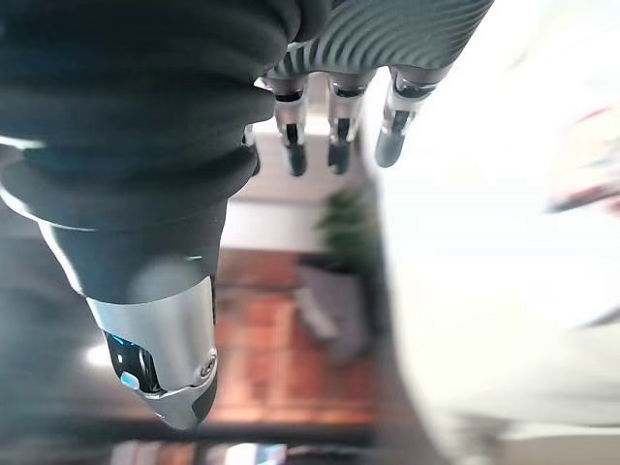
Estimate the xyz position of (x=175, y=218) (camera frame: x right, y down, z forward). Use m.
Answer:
(-0.025, -0.006, 0.064)

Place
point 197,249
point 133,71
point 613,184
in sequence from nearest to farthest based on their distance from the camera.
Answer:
point 133,71
point 197,249
point 613,184

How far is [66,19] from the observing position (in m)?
0.04

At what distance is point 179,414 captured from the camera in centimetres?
9.4

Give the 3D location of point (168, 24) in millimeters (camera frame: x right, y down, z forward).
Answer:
(-19, -33, 45)

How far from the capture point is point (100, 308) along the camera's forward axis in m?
0.07

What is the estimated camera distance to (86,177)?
54 mm

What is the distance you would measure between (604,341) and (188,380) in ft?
0.93

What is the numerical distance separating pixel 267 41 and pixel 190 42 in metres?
0.01

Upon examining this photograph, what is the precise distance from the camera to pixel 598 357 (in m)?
0.22

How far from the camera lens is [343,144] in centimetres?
17.6

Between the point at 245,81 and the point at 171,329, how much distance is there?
0.06m

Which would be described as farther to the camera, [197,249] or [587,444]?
[587,444]

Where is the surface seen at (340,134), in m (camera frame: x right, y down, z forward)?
(0.025, -0.063, 0.170)

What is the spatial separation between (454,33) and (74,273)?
0.367 ft

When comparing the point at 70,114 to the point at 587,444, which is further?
the point at 587,444

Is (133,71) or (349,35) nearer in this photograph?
(133,71)

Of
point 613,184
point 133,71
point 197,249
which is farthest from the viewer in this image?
point 613,184

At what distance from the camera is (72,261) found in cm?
6.5

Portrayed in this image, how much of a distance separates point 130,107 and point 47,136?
0.01 metres

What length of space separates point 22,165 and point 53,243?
0.02 metres

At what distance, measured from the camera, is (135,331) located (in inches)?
3.03

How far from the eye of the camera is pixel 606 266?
215mm
